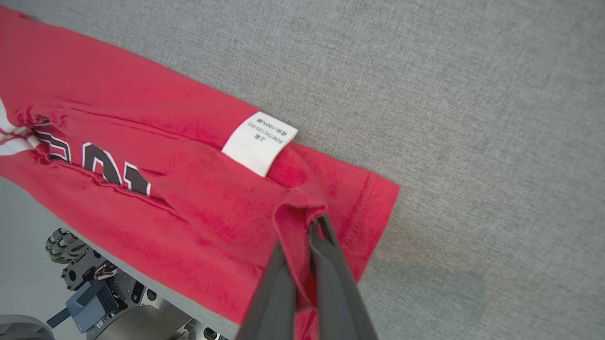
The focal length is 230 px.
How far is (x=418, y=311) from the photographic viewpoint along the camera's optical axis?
5.13 inches

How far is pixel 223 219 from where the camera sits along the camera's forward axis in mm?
134

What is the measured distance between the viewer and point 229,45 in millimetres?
141

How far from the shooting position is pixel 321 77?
5.12 inches

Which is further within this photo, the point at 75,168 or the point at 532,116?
the point at 75,168

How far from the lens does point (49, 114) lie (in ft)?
0.567

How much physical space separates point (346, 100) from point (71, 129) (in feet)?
0.677

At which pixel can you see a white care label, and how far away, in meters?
(260, 142), 0.126 meters

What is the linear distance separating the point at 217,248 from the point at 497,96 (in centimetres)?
17.8

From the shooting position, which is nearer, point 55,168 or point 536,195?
point 536,195

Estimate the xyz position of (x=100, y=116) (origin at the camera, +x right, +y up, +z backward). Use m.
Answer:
(-0.142, 0.051, -0.160)

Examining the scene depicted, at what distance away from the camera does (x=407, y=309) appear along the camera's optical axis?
0.132 m

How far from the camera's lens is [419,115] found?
4.77 inches

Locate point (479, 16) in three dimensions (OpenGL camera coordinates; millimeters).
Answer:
(91, 89, -114)

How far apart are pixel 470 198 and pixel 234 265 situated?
14.0cm

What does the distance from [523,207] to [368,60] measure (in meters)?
0.111

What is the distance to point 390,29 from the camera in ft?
0.401

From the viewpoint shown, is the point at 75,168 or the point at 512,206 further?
the point at 75,168
